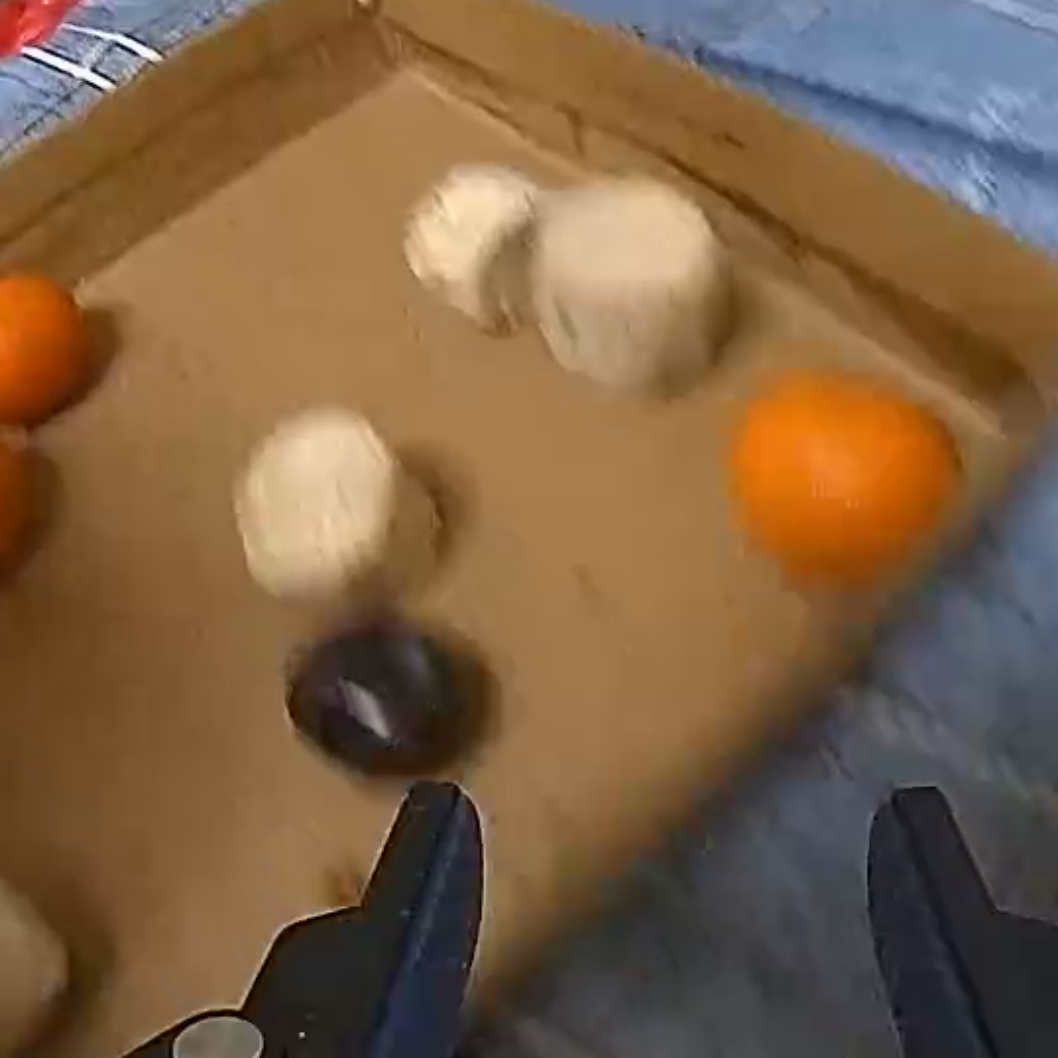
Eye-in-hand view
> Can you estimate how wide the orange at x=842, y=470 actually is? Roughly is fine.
About 3cm across.
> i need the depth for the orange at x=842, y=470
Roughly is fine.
Roughly 18cm.
